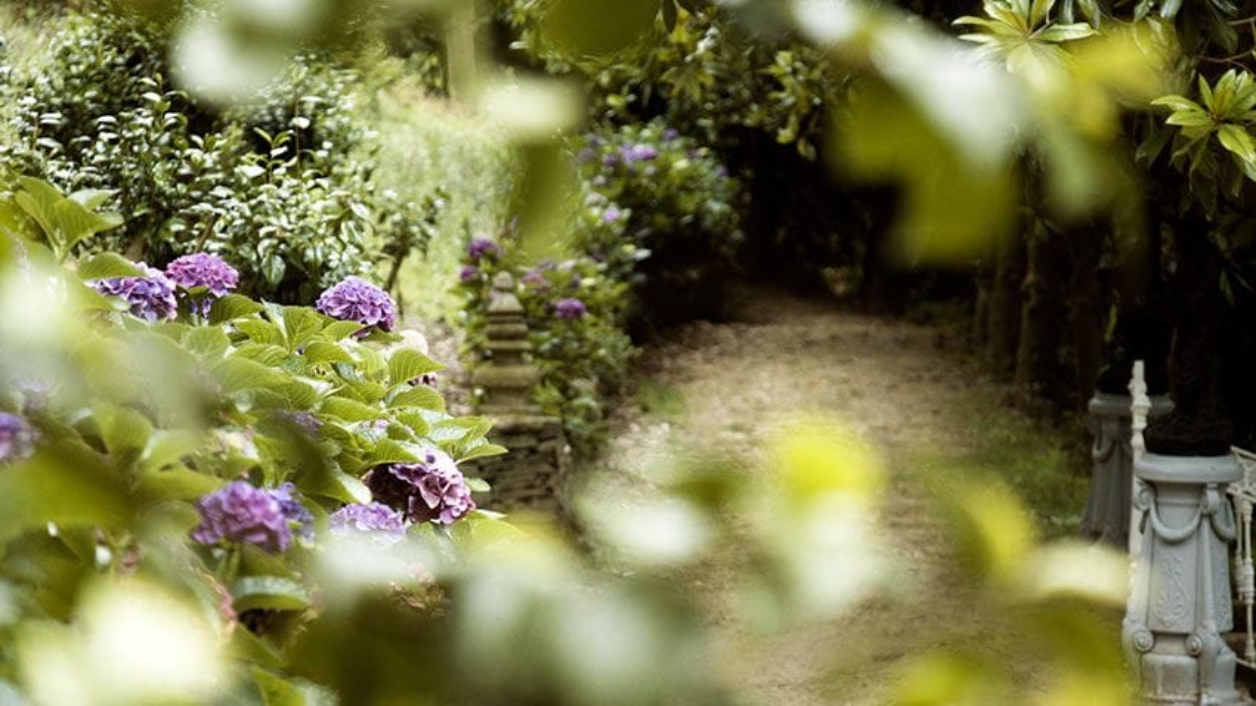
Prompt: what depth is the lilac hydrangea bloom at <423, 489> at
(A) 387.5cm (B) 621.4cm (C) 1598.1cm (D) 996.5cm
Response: (A)

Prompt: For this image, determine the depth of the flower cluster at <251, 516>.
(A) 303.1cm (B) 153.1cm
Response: (A)

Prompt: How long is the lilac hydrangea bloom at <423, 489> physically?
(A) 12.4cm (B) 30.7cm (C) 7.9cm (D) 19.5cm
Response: (D)

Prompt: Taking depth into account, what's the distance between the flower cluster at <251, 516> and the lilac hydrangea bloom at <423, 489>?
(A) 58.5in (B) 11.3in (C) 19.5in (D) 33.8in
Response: (D)

